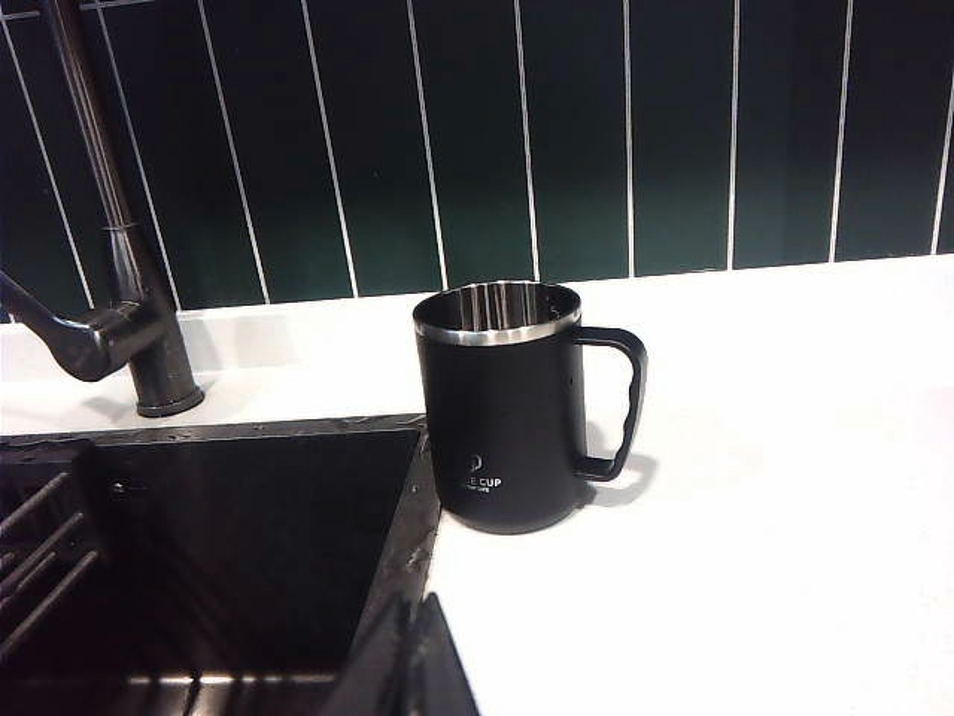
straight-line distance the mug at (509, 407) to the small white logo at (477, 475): 3.9 centimetres
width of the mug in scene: 10.7 centimetres
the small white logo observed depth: 33.0 centimetres
